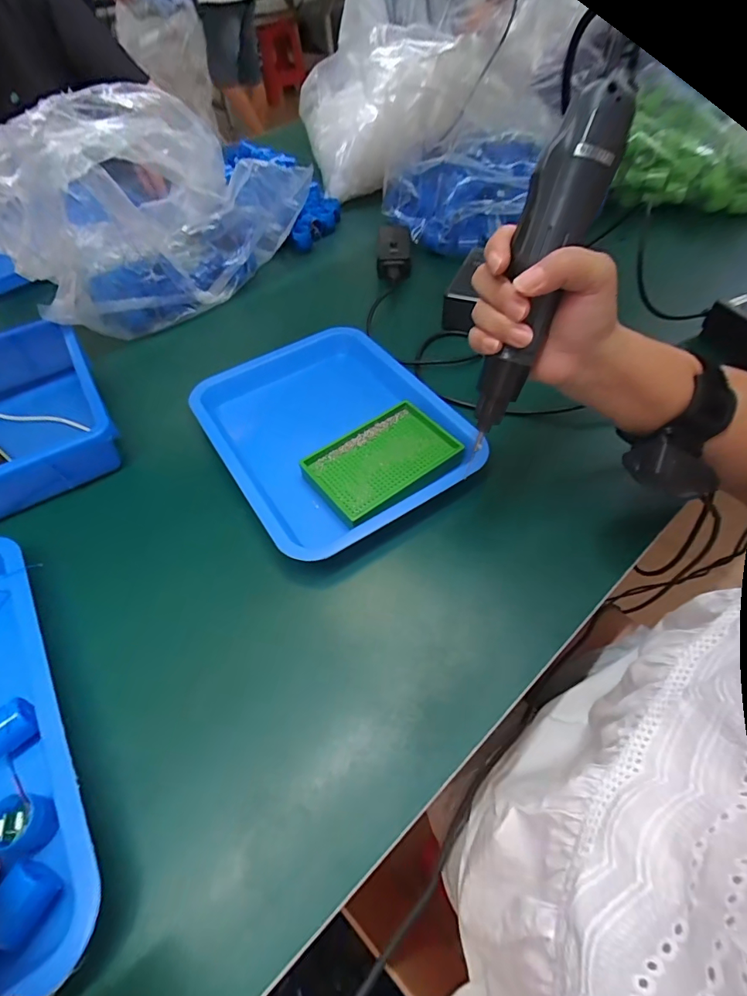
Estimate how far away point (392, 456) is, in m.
0.45
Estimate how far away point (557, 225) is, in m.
0.29
